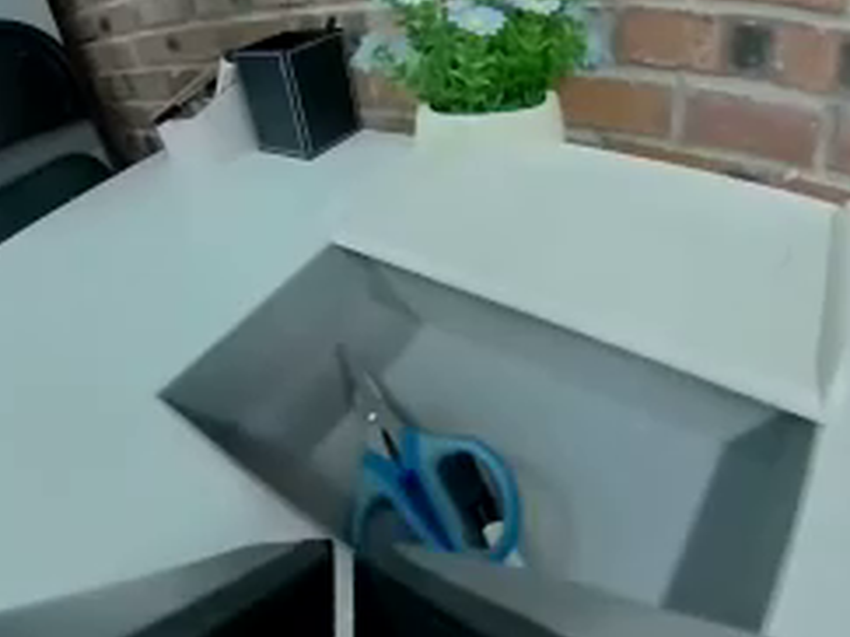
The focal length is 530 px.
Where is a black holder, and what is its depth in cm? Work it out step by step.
Position in the image: (299, 85)
Edge pixels: (283, 32), (318, 153)
Size in pixels = √((318 - 283)² + (153 - 32)²) = 126 px
Actual size ≈ 12.8 cm
Depth = focal length × actual size / size in pixels = 530 × 12.8 / 126 = 53.8 cm
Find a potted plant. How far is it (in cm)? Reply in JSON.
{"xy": [484, 50], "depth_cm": 33.6}
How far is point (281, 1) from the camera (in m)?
0.560
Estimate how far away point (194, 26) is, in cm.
67.0
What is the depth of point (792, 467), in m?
0.146
